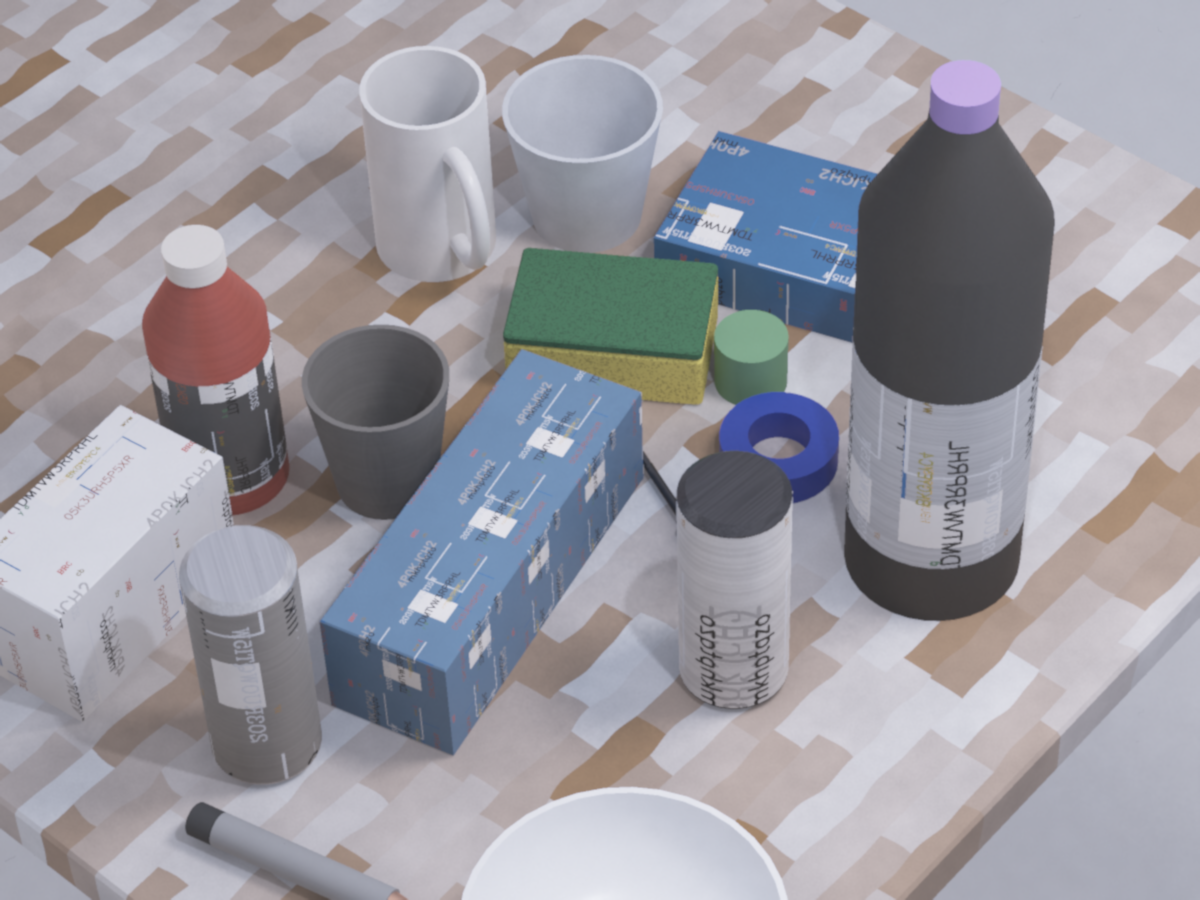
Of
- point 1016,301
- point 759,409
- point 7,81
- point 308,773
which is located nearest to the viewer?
point 1016,301

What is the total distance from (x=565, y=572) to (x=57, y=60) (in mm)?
510

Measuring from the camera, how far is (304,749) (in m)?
1.54

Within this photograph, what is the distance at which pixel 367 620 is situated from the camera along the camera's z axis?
1.53 meters

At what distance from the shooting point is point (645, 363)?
1.69m

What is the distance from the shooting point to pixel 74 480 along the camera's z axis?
1577 millimetres

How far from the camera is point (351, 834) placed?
1.53 m

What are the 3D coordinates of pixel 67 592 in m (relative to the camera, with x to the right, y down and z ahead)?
(-0.249, 0.067, 1.529)

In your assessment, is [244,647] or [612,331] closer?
[244,647]

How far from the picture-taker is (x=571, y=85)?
1.79 metres

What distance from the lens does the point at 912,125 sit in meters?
1.85

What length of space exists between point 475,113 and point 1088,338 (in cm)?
34.6

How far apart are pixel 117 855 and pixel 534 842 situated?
0.20 meters

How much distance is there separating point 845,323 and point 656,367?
0.11m

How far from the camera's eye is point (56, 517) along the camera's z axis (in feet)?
5.12

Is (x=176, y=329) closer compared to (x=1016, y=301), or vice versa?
(x=1016, y=301)

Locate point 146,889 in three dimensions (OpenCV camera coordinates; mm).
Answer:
(-210, 203, 1511)
